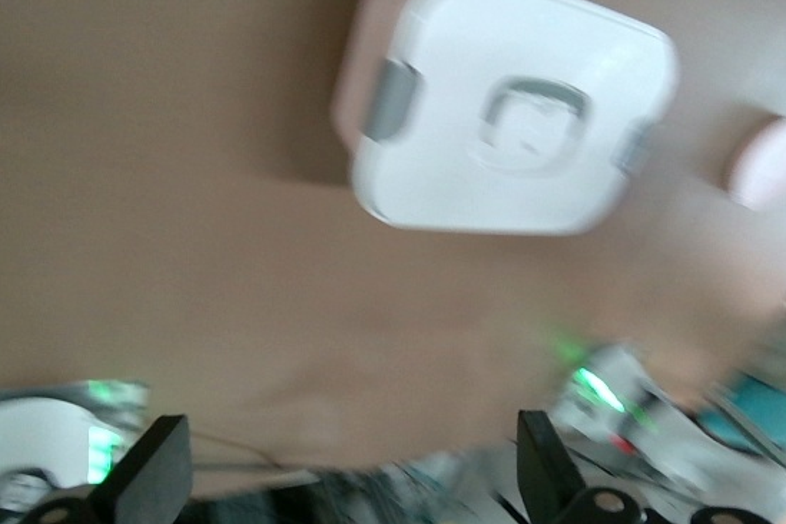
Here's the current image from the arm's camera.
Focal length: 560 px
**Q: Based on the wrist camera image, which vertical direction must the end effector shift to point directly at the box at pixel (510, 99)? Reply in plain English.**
It's up.

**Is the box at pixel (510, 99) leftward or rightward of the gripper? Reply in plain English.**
I'm going with right.

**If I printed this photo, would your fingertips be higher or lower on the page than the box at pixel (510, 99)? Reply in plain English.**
In the photo, the fingertips appear lower than the box at pixel (510, 99).

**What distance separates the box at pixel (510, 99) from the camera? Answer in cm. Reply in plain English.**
The box at pixel (510, 99) sits about 49.9cm away.

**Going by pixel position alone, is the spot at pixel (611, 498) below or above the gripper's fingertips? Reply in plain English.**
The spot at pixel (611, 498) appears below the gripper's fingertips in the photo.

